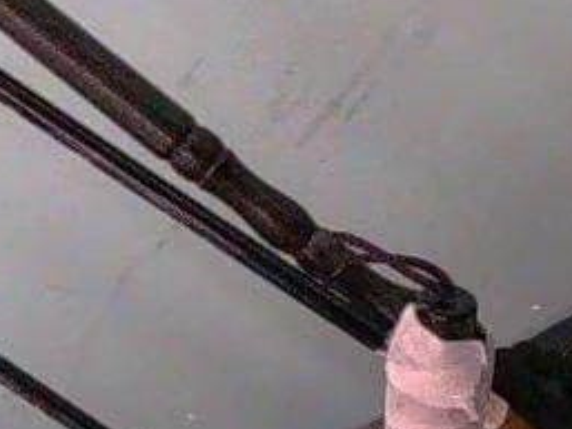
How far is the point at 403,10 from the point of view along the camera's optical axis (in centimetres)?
35.7

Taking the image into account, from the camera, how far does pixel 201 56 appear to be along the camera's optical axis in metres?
0.41

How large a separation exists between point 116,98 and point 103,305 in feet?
1.28

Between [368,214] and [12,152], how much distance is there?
209 mm

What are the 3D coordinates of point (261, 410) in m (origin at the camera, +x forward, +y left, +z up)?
(0.606, 0.016, -0.135)

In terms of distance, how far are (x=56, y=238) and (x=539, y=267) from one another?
0.29 metres

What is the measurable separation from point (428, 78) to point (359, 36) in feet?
0.11

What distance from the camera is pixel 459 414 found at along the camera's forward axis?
122 millimetres

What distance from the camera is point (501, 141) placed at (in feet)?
1.25

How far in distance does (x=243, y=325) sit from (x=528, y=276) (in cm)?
19.0

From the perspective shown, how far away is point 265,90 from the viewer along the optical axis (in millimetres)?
412

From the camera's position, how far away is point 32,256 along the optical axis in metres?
0.57

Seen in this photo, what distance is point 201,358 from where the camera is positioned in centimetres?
58.8

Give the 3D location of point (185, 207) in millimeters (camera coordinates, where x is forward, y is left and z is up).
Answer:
(214, 24, 1)

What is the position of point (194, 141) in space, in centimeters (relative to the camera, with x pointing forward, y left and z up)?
(21.6, 2.2, 1.8)

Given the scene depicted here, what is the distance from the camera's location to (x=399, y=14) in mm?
359

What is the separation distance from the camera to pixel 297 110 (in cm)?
41.3
